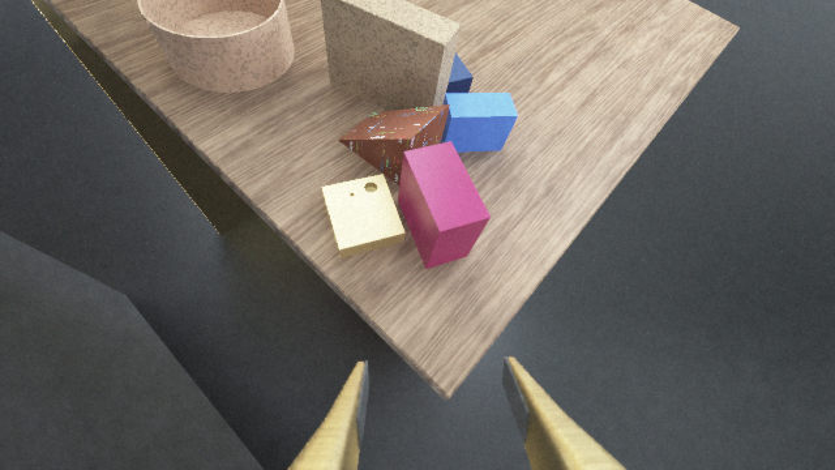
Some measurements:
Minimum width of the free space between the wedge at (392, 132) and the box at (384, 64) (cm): 1.3 centimetres
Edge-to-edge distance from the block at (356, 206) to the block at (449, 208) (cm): 1.0 centimetres
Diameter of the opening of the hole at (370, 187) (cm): 1.5 centimetres
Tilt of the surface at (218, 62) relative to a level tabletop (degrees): 90 deg
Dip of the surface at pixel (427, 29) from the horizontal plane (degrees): 1 deg
